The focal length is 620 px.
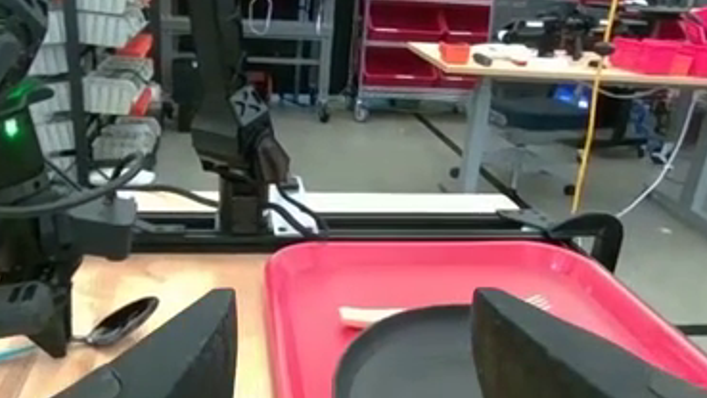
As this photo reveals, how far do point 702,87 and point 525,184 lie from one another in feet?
3.062

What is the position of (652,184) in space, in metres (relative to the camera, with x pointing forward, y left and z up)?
(3.310, -1.509, 0.072)

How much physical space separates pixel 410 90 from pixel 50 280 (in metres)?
3.436

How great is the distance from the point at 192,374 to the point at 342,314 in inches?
18.49

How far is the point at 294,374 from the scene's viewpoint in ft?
1.483

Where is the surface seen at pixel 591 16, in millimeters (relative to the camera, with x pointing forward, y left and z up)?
(2581, -940, 732)

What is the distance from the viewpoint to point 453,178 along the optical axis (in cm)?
310.7

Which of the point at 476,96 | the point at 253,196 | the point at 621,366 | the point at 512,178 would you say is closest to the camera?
the point at 621,366

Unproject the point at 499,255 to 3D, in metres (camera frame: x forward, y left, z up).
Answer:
(0.675, -0.152, -0.060)

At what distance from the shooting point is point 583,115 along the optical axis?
3.053 metres

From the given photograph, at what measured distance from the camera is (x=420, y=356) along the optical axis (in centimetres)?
48.8

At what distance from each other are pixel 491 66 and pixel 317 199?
1.747m

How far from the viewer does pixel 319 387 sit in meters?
0.456

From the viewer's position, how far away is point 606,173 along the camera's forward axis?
3447 mm

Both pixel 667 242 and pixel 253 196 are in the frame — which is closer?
pixel 253 196

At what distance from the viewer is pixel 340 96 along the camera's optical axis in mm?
3943

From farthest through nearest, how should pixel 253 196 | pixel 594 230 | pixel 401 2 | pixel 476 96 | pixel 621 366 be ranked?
1. pixel 401 2
2. pixel 476 96
3. pixel 594 230
4. pixel 253 196
5. pixel 621 366

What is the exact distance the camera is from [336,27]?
3.791 metres

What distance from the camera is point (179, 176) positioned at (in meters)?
2.815

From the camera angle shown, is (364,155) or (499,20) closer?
(499,20)

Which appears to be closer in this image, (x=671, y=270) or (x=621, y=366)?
(x=621, y=366)

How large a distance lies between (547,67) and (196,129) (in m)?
2.001

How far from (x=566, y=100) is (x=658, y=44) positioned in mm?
669
